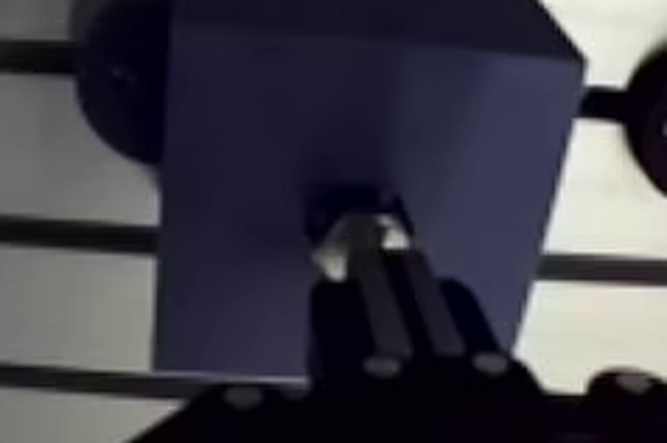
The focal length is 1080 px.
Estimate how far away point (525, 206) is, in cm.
19.6
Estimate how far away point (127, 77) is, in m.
0.247
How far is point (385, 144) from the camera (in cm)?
19.1
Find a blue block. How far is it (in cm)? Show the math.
Position in the image: (376, 65)
Edges: (164, 148), (561, 160)
Size in the image = √((561 - 164)² + (160 - 148)²) = 397 px
True size ≈ 7.3 cm
Distance = focal length · true size / size in the image = 1080 · 7.3 / 397 = 19.9 cm
